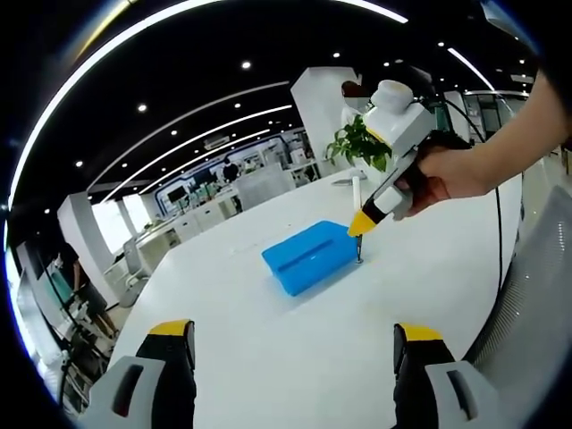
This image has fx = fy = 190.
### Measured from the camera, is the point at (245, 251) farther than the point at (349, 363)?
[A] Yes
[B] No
[A]

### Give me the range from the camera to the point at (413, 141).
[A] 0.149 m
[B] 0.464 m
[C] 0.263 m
[A]

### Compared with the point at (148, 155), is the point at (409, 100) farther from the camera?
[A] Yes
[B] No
[B]

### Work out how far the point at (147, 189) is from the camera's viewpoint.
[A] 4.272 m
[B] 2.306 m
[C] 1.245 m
[A]

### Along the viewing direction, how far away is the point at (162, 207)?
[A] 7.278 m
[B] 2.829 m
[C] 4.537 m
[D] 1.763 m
[C]

